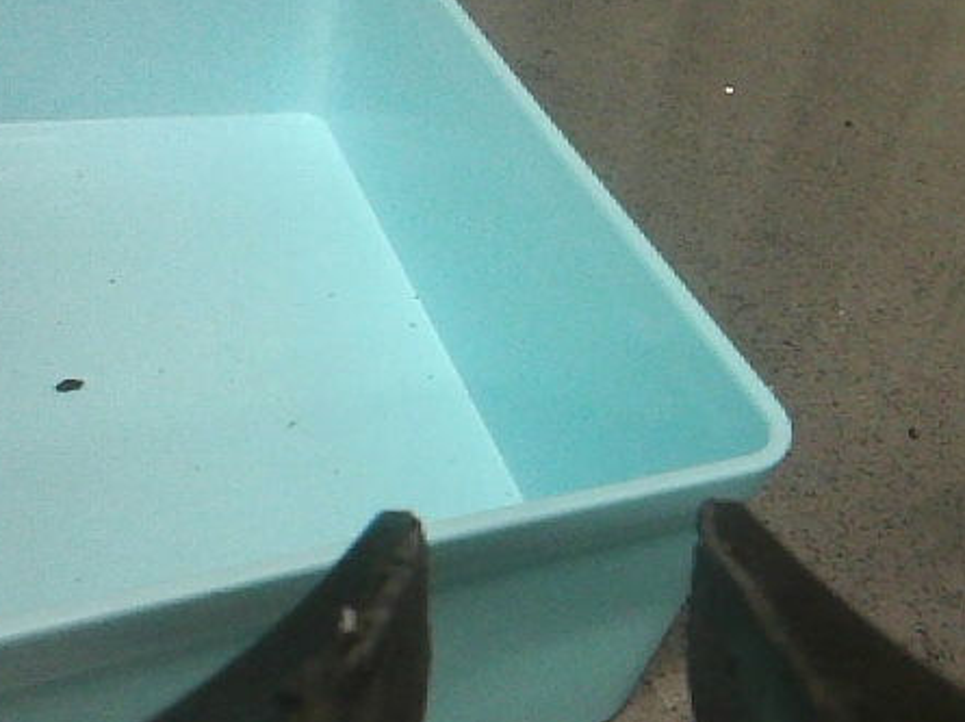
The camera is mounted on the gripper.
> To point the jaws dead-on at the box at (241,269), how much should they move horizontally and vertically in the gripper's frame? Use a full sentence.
In gripper coordinates, pointing the fingers straight at the box at (241,269) calls for a shift of 10.5 cm to the left and 3.8 cm down.
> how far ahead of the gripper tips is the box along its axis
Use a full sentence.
Ignoring sideways offset, the box is ahead of the fingertips along the tool axis by 25.7 cm.
